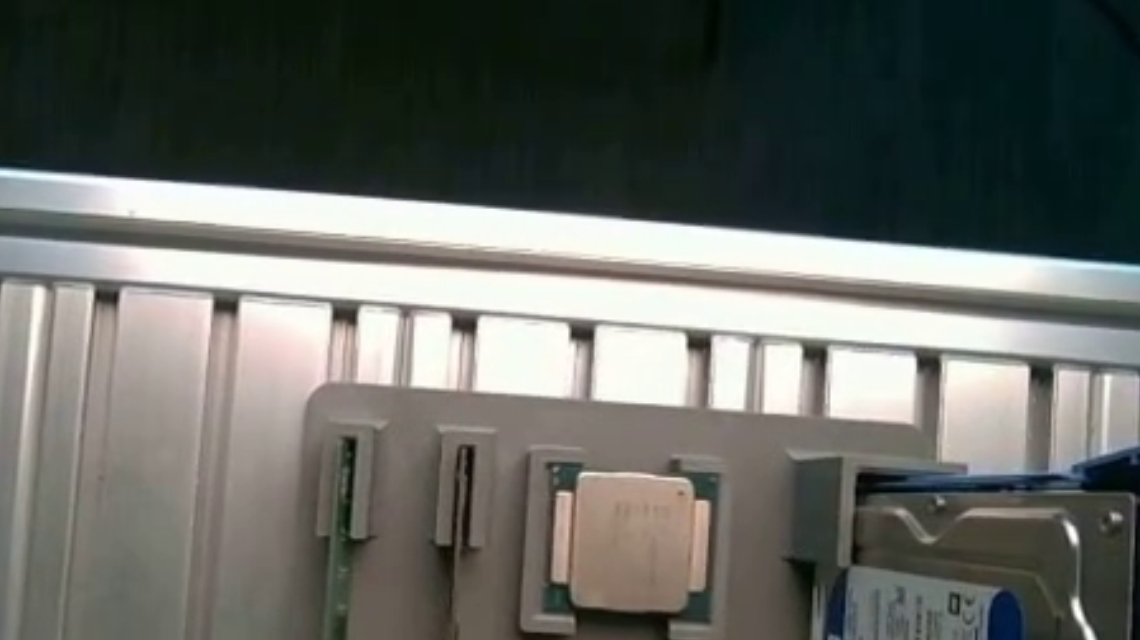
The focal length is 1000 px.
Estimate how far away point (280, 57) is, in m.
1.187
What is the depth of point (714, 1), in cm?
122.1
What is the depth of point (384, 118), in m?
1.189
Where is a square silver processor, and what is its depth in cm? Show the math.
Pixel: (630, 519)
Edge pixels: (628, 611), (635, 474)
Span in pixels = sqrt((635 - 628)^2 + (611 - 474)^2) = 137 px
Actual span: about 4.3 cm
Distance from the camera = focal length * actual span / span in pixels = 1000 * 4.3 / 137 = 31.4 cm
